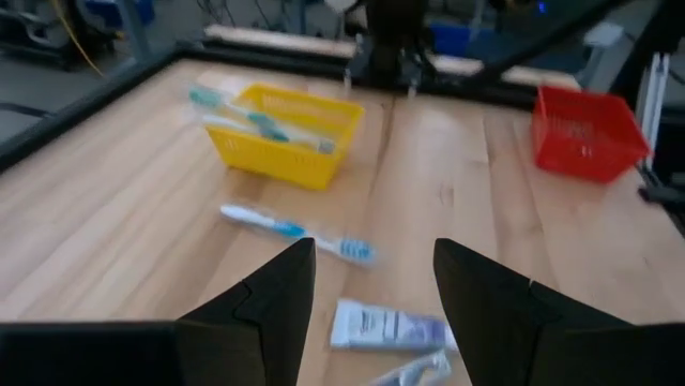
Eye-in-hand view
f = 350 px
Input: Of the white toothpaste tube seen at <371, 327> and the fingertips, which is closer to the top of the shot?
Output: The fingertips are closer to the top edge than the white toothpaste tube seen at <371, 327>.
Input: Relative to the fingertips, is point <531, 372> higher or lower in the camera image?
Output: Point <531, 372> is lower in the camera image.
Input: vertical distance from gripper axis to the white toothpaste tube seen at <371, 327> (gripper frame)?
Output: Estimate: 12.3 centimeters down.
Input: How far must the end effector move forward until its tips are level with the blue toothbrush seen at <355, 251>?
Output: 17.2 centimeters from the fingertips.
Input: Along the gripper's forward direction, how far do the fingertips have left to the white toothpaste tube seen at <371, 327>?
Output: Still 11.1 centimeters.
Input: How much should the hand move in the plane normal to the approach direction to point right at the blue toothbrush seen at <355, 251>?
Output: It's 0.2 centimeters left and 9.3 centimeters down.
